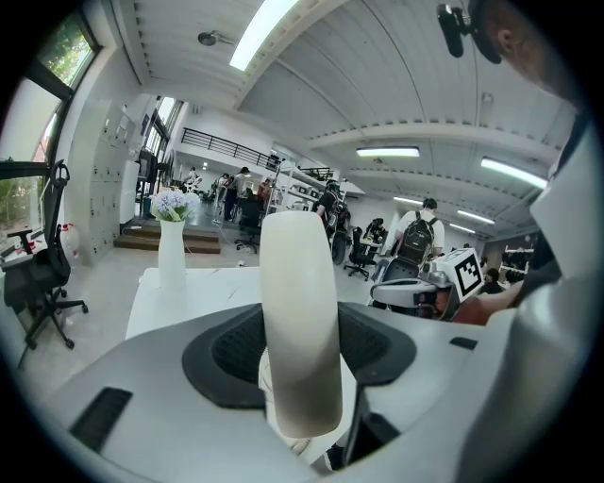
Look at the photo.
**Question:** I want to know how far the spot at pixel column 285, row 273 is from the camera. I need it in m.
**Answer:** About 0.092 m

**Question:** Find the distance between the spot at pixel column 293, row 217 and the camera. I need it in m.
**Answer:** About 0.104 m

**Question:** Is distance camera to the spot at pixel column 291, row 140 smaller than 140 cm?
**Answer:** No

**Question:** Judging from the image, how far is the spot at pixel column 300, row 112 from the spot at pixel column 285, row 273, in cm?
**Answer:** About 321.4 cm

